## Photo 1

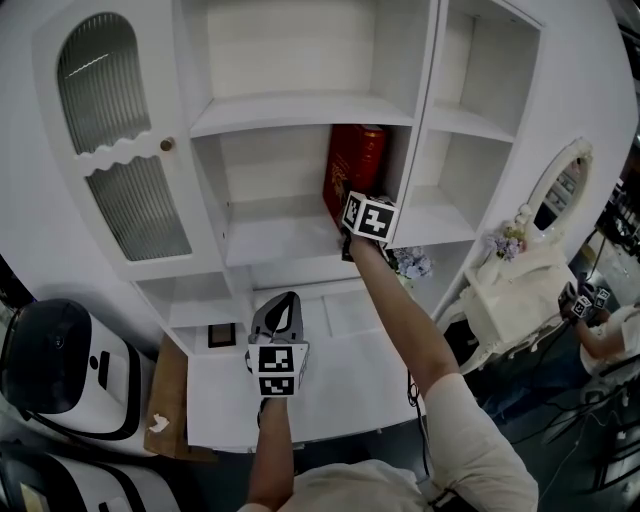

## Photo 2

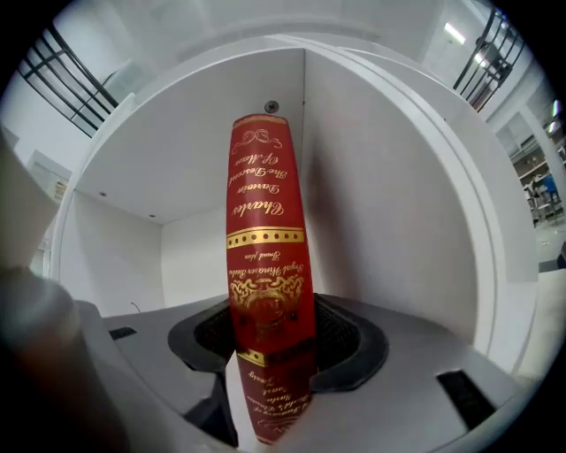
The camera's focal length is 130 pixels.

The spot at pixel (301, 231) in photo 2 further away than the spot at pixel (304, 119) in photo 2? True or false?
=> False.
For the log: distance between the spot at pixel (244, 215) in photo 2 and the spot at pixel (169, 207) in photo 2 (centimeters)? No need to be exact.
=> Approx. 27 cm.
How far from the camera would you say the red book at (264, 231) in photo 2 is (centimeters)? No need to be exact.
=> Approx. 7 cm.
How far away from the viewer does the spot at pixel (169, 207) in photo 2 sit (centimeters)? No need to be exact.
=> Approx. 23 cm.
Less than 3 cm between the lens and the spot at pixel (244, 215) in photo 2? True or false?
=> False.
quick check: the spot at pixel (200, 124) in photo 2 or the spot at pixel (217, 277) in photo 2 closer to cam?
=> The spot at pixel (200, 124) in photo 2.
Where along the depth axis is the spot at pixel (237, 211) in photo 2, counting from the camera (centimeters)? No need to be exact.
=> Approx. 7 cm.
